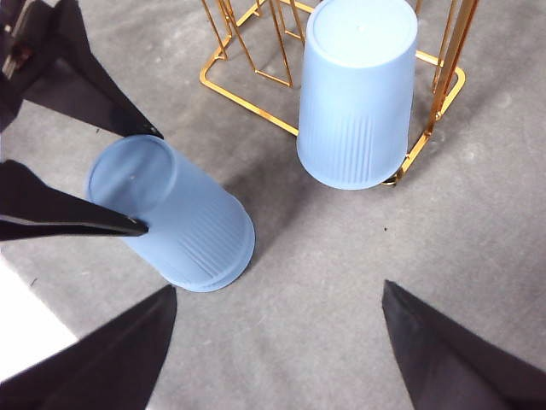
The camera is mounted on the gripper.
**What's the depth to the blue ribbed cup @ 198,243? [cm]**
24.6 cm.

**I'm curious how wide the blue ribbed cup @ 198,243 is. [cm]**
6.5 cm.

